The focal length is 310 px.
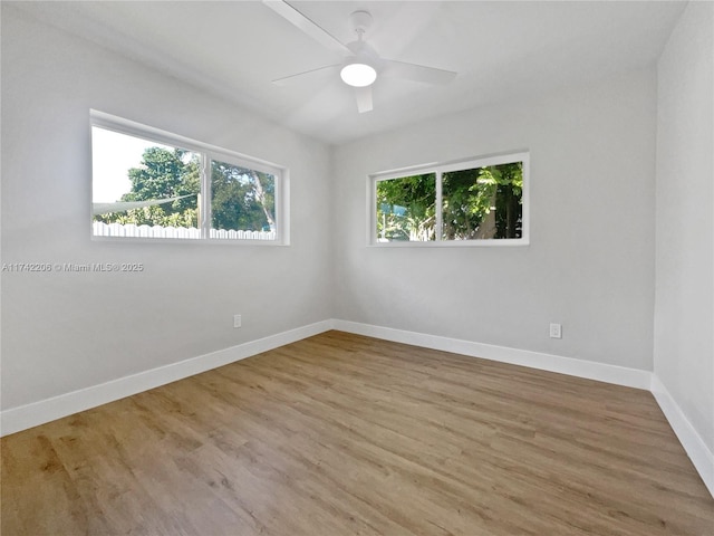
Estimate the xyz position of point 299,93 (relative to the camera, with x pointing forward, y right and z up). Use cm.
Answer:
(272, -51, 154)

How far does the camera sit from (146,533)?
3.85ft

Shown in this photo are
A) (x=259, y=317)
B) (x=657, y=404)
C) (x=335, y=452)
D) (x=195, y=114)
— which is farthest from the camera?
(x=259, y=317)

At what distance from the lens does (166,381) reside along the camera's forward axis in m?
2.52

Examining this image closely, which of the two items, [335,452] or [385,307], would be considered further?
[385,307]

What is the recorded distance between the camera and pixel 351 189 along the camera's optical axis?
4.02 m

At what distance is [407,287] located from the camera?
3590 millimetres

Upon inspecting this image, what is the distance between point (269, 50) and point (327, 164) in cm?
199

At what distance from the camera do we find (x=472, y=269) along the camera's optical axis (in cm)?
314

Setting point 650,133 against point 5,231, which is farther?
point 650,133

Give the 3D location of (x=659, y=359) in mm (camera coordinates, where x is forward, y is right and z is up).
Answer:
(2207, 2170, -651)

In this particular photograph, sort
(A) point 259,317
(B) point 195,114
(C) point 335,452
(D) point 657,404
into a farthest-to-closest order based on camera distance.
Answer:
1. (A) point 259,317
2. (B) point 195,114
3. (D) point 657,404
4. (C) point 335,452

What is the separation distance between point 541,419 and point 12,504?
8.97 feet

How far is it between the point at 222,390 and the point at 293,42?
257 cm

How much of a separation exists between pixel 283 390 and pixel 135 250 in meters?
1.56

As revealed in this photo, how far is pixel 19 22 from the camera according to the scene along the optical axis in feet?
6.01

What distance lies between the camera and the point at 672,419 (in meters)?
1.87

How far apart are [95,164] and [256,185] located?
4.60 ft

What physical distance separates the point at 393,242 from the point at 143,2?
284 cm

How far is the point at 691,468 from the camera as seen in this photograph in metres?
1.51

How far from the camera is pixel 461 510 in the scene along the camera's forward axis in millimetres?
1271

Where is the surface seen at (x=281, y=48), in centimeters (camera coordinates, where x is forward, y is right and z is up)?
(214, -52, 152)

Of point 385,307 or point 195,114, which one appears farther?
point 385,307
